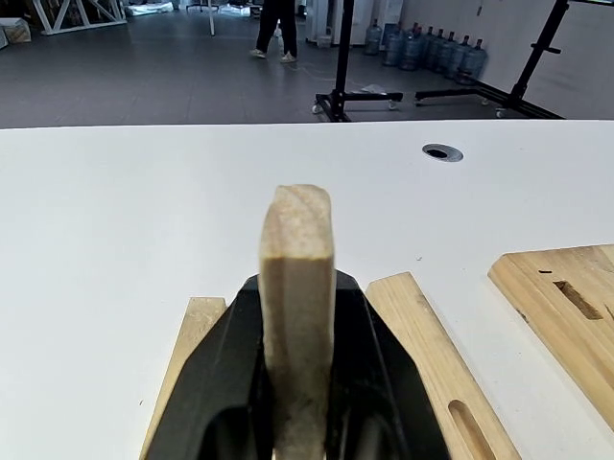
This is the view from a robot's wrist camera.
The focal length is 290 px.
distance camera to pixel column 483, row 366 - 19.8 centimeters
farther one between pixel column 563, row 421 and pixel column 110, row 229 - pixel column 110, row 229
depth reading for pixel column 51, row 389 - 17.3 centimeters
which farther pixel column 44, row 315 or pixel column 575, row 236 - pixel column 575, row 236
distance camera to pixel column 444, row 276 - 25.9 centimeters
